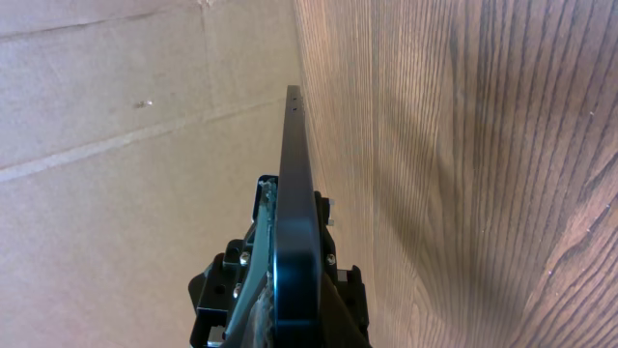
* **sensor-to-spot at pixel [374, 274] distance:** 0.541 metres
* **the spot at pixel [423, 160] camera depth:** 0.333 metres
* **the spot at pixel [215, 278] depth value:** 0.202 metres
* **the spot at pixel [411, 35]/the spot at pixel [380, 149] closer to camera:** The spot at pixel [411, 35]
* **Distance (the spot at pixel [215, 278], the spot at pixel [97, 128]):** 0.291 metres
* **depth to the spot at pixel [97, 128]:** 0.378 metres
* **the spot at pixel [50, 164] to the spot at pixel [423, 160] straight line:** 0.429 metres
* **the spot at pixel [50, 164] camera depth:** 0.367 metres
